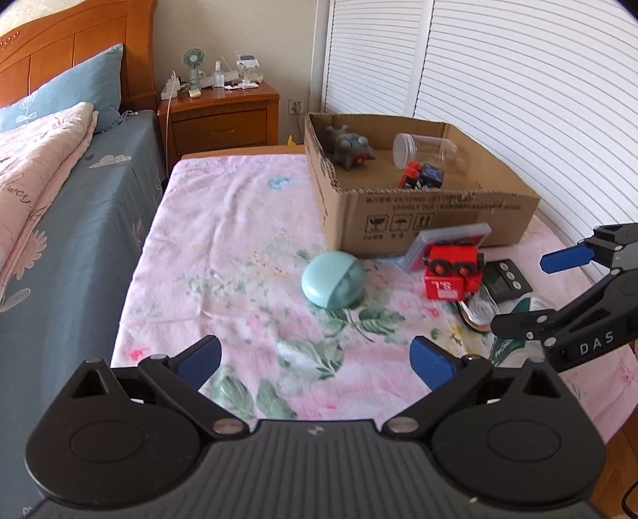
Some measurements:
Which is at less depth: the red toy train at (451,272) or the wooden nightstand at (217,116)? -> the red toy train
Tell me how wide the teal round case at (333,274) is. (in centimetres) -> ~5.7 centimetres
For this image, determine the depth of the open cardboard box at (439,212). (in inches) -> ~10.2 inches
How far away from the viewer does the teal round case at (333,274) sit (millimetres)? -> ~245 millimetres
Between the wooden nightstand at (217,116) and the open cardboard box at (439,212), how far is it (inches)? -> ~39.9 inches
